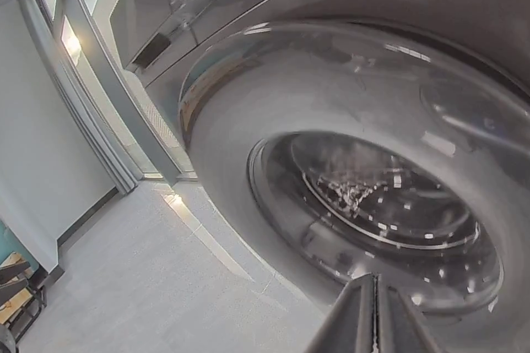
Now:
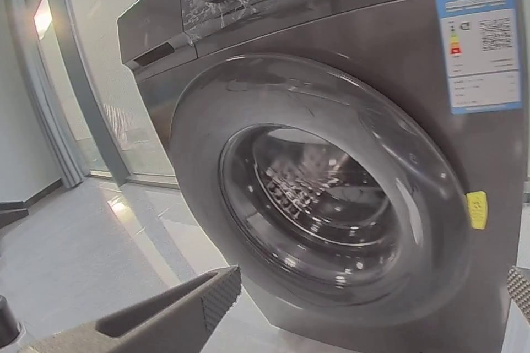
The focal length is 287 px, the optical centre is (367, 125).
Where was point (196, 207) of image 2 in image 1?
[236, 225]
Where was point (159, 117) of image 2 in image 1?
[176, 125]
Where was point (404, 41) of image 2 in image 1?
out of view
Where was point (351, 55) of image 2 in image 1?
out of view
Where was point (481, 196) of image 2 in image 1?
out of view
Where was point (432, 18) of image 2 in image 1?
out of view
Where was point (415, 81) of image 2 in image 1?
out of view
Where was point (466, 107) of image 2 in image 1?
out of view
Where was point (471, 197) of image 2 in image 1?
out of view
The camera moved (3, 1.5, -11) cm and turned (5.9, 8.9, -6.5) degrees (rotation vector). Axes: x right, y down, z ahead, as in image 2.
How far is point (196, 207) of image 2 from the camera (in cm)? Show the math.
In image 1: (236, 225)
Lens distortion: too large to triangulate
Depth ~ 45.4 cm
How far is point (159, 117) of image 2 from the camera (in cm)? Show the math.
In image 1: (176, 125)
Lens distortion: too large to triangulate
Depth ~ 43.7 cm
